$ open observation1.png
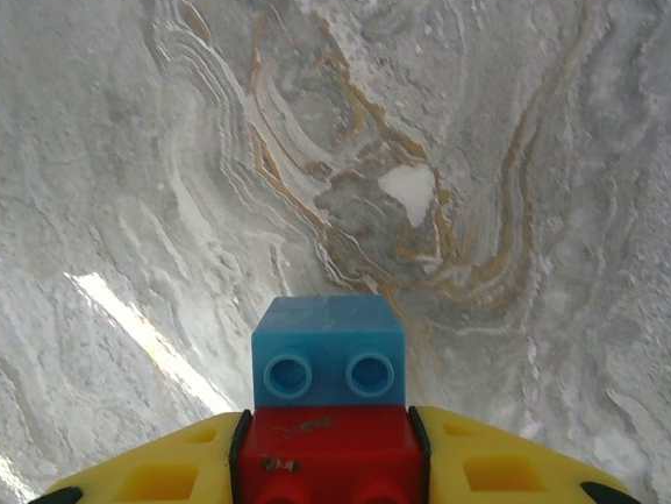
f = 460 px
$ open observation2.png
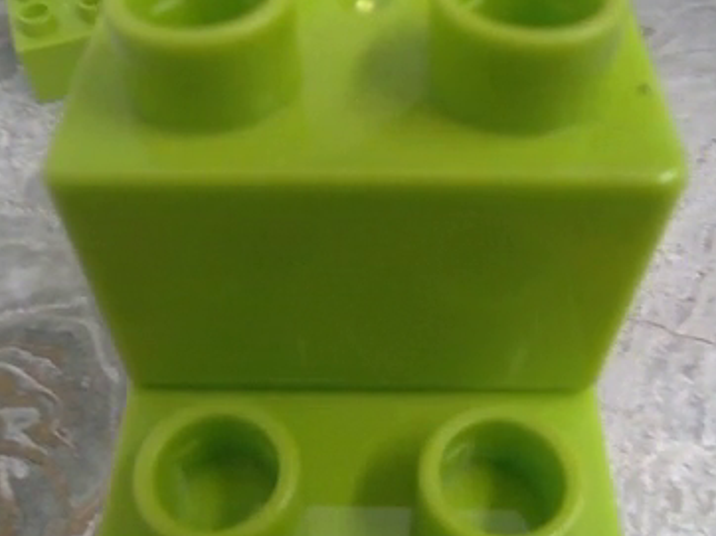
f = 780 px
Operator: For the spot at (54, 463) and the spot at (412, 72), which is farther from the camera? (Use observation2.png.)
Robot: the spot at (54, 463)
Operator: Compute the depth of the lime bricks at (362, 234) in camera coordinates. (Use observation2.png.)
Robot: 4.5 cm
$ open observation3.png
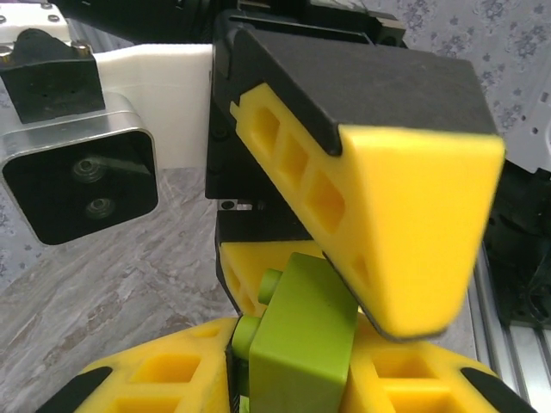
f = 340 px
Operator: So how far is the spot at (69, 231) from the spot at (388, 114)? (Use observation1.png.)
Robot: 12.3 cm
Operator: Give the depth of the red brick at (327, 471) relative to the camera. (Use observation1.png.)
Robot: 7.5 cm
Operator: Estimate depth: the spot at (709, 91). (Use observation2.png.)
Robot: 23.1 cm
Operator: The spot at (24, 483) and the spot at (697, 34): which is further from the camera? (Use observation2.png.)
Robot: the spot at (697, 34)
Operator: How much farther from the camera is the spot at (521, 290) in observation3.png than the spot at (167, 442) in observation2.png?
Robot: 32.9 cm
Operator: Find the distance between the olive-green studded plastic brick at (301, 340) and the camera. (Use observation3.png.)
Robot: 6.6 cm
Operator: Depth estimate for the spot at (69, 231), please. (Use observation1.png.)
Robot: 16.4 cm
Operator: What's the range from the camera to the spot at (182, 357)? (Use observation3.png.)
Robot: 7.1 cm
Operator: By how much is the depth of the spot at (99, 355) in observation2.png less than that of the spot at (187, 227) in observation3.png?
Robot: 42.4 cm
